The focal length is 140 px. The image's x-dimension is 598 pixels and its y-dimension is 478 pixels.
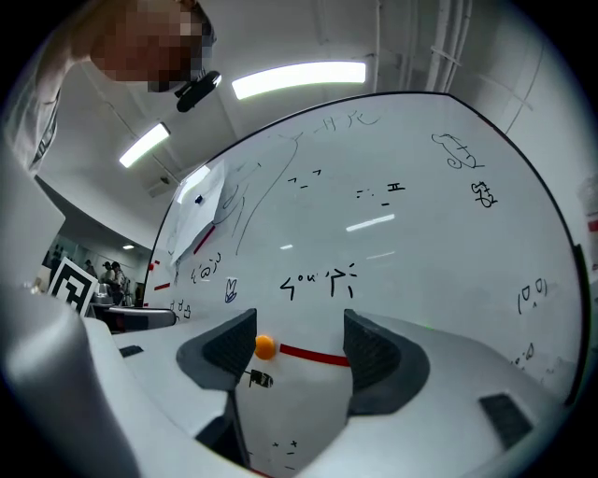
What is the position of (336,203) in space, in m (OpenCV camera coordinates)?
(0.054, -0.051, 0.187)

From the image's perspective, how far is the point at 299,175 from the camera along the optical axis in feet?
0.783

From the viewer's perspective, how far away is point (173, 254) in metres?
0.319

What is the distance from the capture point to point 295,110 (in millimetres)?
1612

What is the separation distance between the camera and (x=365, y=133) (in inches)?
8.85

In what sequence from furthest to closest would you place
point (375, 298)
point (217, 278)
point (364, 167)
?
1. point (217, 278)
2. point (364, 167)
3. point (375, 298)

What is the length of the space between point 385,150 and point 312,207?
165 millimetres

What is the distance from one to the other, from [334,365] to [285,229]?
0.178 m

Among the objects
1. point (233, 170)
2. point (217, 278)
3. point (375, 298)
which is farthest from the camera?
point (233, 170)

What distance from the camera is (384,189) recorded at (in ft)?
0.551

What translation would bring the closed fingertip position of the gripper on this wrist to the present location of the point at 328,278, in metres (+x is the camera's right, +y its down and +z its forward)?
(0.041, -0.010, 0.047)

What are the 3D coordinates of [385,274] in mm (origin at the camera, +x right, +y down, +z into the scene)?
(92, 35, 132)

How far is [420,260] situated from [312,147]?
276 millimetres

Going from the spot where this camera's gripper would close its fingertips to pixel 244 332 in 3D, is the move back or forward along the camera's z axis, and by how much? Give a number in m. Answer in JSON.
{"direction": "back", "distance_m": 0.031}

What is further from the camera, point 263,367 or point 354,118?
point 354,118

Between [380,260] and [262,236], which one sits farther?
[262,236]

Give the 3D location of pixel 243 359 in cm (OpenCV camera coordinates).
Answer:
(-3.5, 7.5, 7.0)

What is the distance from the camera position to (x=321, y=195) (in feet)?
0.663

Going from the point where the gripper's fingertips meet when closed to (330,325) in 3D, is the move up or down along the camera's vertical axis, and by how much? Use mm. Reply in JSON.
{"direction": "down", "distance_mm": 36}

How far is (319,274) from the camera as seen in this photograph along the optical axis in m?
0.159

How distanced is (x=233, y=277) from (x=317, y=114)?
46.6 cm

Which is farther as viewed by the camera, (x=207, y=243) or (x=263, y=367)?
(x=207, y=243)

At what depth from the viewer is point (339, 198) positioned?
7.44 inches

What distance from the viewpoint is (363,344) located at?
2.57 inches

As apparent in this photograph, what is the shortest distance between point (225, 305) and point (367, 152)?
1.115ft

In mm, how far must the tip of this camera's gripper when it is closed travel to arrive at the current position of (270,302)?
72

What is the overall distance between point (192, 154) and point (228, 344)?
3366 millimetres
